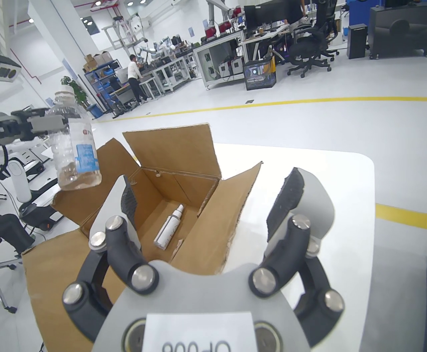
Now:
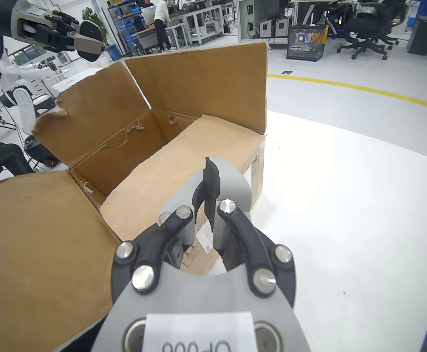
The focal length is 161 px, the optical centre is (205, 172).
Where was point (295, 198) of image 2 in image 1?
[255, 209]
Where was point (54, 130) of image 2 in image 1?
[69, 199]
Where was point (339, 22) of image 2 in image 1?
[284, 49]
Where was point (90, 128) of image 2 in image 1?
[94, 192]
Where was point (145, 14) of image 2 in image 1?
[119, 74]
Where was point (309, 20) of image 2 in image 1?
[257, 56]
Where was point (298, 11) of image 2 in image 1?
[247, 51]
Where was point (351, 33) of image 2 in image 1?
[296, 57]
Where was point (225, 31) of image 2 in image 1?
[192, 76]
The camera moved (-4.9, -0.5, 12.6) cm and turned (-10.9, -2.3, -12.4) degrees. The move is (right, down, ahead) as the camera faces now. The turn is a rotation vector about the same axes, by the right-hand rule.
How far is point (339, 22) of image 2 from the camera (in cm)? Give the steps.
Match in image 1: (284, 49)
Lens distortion: too large to triangulate
Depth ≈ 253.7 cm
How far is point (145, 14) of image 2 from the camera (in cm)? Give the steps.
Match in image 1: (119, 74)
Lens distortion: too large to triangulate
Depth ≈ 423.2 cm
